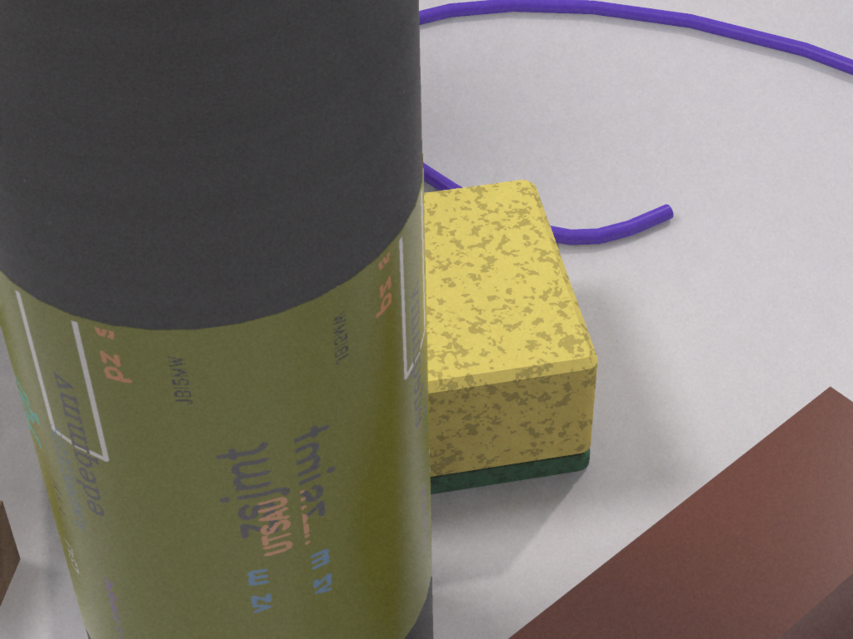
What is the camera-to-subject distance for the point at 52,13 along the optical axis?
0.227 m

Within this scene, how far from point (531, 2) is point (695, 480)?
207mm

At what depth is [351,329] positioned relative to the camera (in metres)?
0.273

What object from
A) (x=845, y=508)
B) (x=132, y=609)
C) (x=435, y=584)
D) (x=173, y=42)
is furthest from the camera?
(x=435, y=584)

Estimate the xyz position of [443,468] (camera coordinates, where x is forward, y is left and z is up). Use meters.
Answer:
(0.418, -0.004, -0.037)

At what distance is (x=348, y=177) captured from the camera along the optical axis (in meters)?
0.251

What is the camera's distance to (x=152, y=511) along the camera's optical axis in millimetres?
291

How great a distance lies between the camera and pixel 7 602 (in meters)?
0.405

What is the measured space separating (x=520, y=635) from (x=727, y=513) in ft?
0.187

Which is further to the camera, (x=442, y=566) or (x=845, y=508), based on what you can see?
(x=442, y=566)

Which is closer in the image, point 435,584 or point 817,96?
point 435,584

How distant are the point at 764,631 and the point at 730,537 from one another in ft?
0.082

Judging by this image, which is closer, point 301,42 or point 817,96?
point 301,42

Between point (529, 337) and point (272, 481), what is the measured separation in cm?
13.3

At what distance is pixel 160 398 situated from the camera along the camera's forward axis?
0.269 m

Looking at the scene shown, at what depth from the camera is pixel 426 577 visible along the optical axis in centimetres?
35.2

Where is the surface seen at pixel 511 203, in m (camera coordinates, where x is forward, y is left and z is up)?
(0.442, -0.022, 0.030)

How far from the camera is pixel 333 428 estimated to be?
0.935 ft

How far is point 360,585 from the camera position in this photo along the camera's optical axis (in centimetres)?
32.0

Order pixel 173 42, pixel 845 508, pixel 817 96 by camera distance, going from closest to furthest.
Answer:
pixel 173 42, pixel 845 508, pixel 817 96

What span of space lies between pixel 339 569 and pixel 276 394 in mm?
53

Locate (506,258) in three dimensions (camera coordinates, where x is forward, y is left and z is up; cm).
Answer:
(42.7, -2.0, 1.5)
